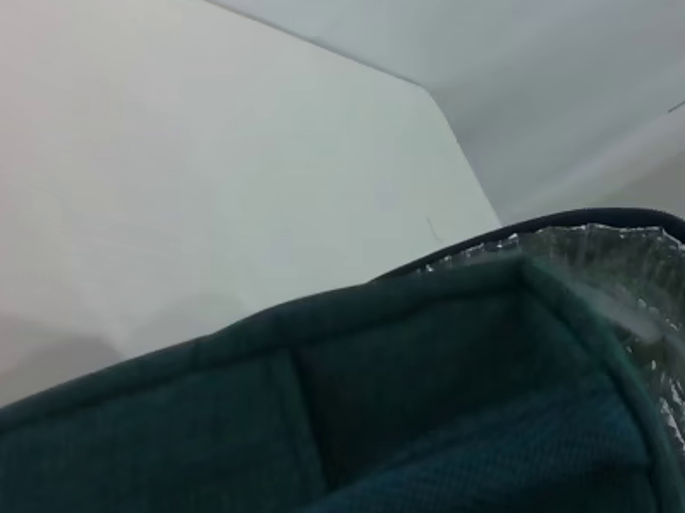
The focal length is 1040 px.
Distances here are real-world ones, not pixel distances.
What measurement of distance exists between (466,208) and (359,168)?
0.520ft

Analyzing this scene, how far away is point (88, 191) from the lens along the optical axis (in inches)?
16.08

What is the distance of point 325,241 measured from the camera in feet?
1.82

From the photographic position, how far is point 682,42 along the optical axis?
1.01 metres

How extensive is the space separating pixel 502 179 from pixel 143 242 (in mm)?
832

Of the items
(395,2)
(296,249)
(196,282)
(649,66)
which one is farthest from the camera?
(649,66)

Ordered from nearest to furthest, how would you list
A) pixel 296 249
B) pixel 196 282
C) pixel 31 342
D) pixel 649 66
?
pixel 31 342 < pixel 196 282 < pixel 296 249 < pixel 649 66

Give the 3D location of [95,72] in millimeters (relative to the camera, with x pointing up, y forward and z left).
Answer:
(78, 454, 104)

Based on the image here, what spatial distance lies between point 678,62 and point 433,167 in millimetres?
441

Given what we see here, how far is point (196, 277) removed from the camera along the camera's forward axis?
0.44 m

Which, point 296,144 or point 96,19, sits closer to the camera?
point 96,19

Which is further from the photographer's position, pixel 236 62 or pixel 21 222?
pixel 236 62

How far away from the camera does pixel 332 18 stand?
65.8 cm

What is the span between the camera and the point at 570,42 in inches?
34.59

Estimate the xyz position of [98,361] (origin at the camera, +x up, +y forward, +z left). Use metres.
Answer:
(-0.036, 0.365, 0.084)

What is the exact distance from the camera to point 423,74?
2.642 ft

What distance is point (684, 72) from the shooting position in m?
1.12

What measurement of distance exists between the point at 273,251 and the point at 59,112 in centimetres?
12.6

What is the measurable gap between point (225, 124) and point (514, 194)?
0.82 metres

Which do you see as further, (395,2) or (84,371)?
(395,2)

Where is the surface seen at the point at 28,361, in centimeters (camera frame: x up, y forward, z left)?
(-3.3, 33.7, 9.9)

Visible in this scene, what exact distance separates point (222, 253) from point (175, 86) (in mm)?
93

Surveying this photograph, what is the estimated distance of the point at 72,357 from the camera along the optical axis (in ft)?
1.16
